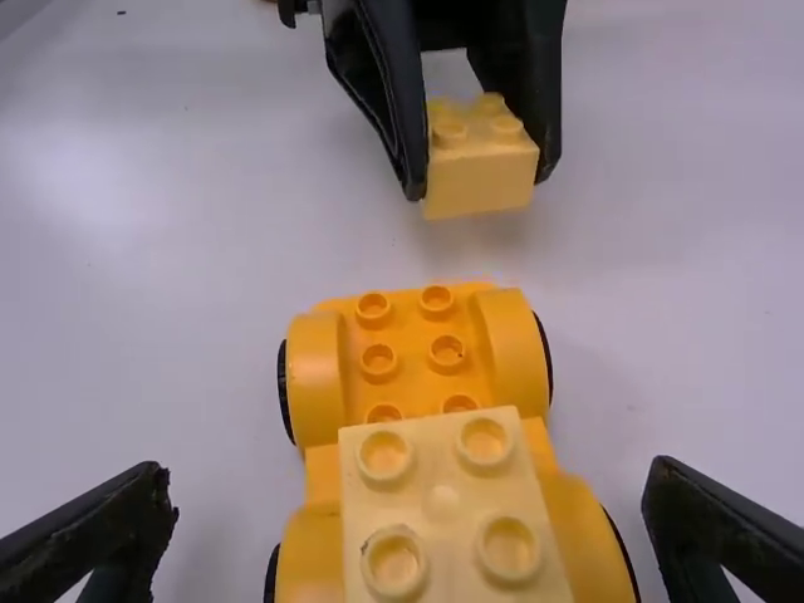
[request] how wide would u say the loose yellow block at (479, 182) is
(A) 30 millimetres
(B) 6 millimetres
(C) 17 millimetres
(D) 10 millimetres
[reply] A
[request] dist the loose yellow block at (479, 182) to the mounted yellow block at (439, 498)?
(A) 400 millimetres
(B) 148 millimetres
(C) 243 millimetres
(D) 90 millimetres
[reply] D
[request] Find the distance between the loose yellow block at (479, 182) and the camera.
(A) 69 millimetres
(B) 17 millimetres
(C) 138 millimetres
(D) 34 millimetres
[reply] C
